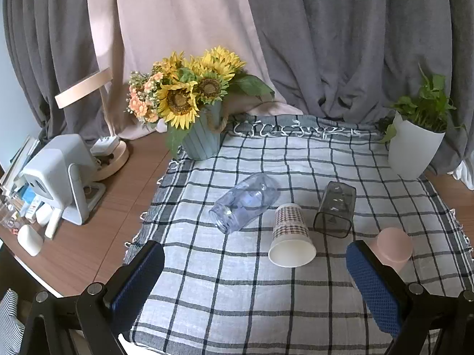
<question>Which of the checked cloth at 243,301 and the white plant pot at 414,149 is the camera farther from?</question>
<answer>white plant pot</answer>
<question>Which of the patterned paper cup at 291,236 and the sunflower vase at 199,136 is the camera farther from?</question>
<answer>sunflower vase</answer>
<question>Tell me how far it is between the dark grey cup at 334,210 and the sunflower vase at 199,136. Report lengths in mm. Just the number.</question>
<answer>342</answer>
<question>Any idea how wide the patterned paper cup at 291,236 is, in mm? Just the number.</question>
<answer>61</answer>
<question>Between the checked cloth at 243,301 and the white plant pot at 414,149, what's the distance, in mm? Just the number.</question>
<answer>476</answer>
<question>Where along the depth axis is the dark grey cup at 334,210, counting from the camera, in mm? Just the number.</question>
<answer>351</answer>
